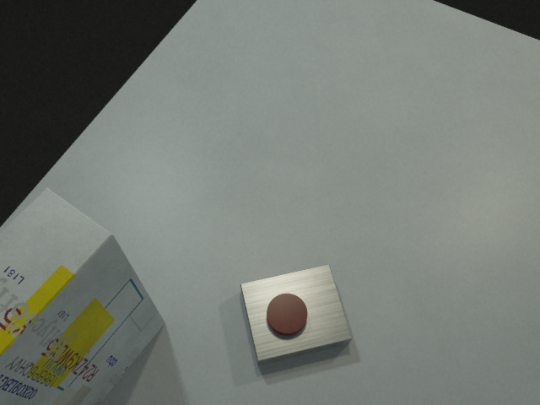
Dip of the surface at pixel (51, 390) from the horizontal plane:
90 deg
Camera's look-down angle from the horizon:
62 deg
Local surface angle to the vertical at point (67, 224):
90 deg
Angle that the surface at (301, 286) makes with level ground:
0 deg
